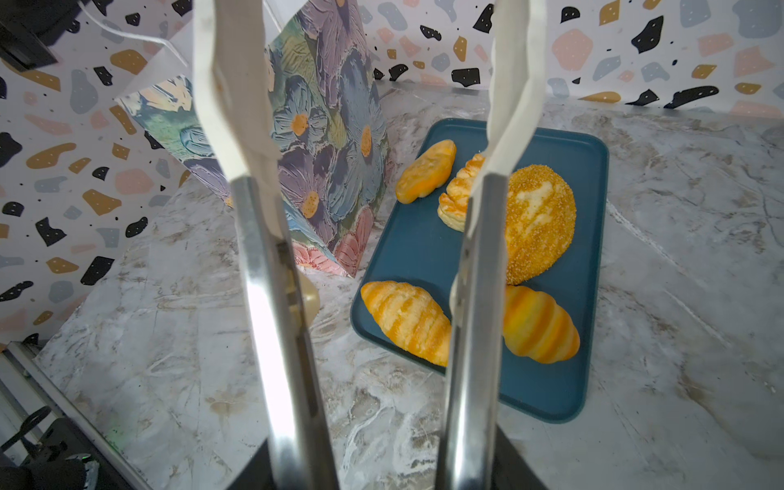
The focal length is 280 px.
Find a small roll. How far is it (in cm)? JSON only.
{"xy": [426, 171], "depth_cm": 39.7}
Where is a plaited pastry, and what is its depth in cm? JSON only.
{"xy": [458, 199], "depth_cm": 36.5}
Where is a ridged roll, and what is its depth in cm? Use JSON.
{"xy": [407, 321], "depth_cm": 30.1}
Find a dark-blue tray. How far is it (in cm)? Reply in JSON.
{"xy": [424, 250], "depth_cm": 38.7}
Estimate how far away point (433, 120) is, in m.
0.516
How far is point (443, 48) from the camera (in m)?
0.529
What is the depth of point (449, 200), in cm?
36.5
